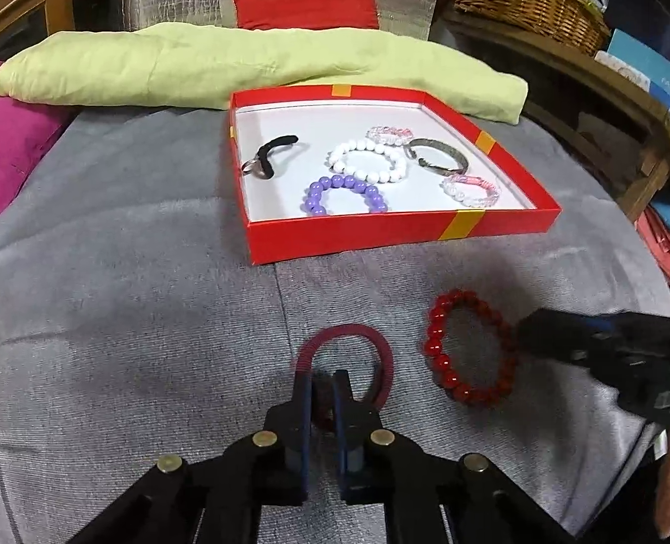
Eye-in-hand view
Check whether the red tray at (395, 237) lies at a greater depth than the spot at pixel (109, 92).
no
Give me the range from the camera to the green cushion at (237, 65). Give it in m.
about 0.306 meters
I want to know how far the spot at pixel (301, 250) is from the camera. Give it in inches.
about 6.8 inches
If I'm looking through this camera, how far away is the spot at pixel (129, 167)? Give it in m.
about 0.239 meters
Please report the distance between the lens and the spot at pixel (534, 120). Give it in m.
about 0.747 meters
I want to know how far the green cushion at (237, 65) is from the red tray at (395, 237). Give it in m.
about 0.313 meters
